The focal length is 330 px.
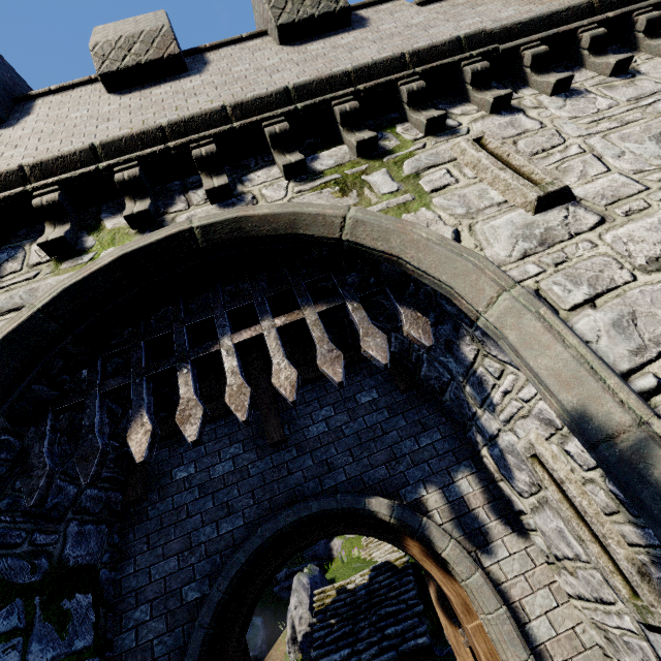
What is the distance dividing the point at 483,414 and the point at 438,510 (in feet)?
4.58

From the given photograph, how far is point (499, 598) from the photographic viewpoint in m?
3.52

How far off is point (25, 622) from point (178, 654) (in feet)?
5.31

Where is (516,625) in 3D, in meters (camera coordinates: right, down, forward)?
(1.97, 3.11, 3.48)

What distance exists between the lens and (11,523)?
3180 mm

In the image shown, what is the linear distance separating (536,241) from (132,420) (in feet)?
14.2

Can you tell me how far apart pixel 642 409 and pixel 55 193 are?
6.08 metres

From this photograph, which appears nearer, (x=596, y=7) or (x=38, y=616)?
(x=38, y=616)

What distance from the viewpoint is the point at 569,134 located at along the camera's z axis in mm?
4094

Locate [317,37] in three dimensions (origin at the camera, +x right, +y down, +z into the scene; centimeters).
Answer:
(-23, -512, 578)

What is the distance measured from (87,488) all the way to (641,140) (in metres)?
7.85

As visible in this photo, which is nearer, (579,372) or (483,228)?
(579,372)

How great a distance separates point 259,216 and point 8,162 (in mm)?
3799

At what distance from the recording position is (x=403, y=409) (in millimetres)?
4996

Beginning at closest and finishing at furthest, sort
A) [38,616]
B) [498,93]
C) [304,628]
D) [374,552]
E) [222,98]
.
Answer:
[38,616] → [498,93] → [222,98] → [304,628] → [374,552]

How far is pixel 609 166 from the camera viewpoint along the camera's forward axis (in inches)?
144

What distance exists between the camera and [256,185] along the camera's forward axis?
14.1 ft

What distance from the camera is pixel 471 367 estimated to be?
3707 mm

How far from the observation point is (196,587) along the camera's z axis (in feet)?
13.3

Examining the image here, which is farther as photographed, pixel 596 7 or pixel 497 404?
pixel 596 7

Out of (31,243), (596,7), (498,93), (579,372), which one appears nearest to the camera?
(579,372)

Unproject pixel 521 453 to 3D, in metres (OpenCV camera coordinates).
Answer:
(1.93, 1.25, 3.35)

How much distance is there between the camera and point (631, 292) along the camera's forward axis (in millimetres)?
2732
